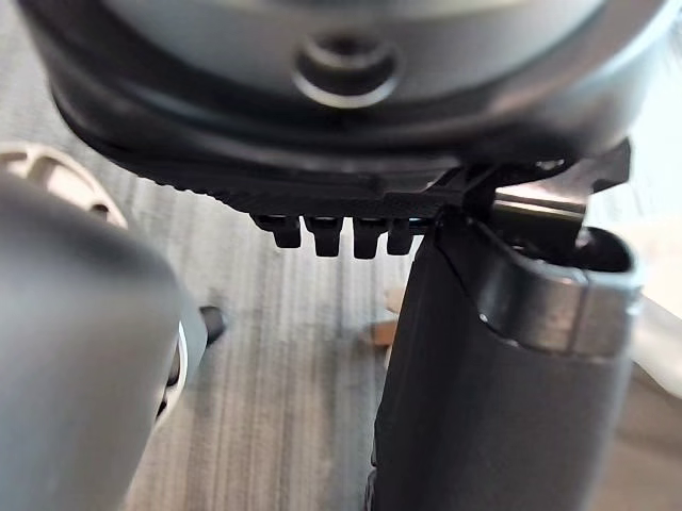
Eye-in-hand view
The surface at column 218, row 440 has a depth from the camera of 0.530 m.
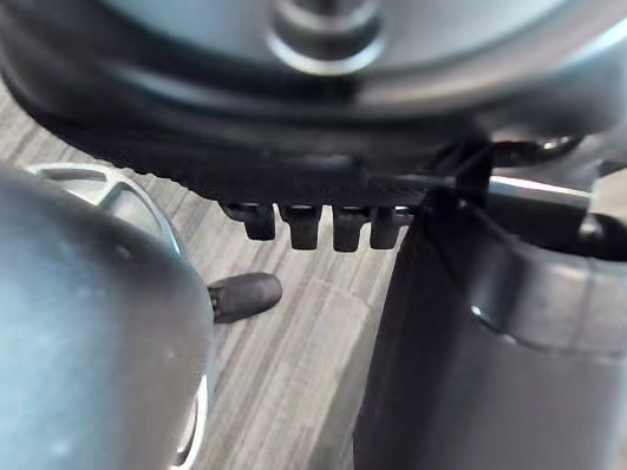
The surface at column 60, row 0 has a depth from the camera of 0.044 m.
